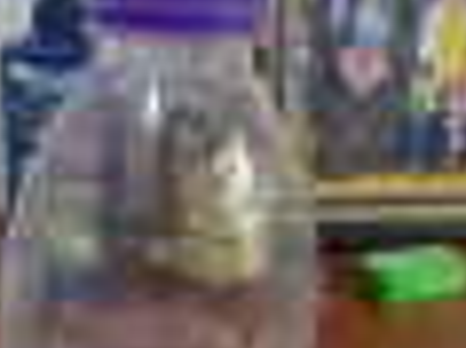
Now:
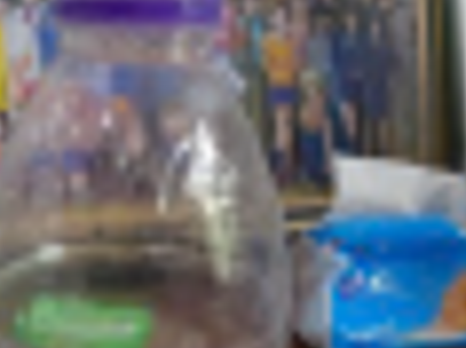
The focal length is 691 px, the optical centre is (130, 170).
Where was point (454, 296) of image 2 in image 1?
out of view
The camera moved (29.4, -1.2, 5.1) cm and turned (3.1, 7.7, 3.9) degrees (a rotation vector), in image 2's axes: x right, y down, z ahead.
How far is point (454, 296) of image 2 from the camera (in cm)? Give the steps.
Match in image 1: out of view, so can't triangulate
Estimated depth ≈ 41.0 cm
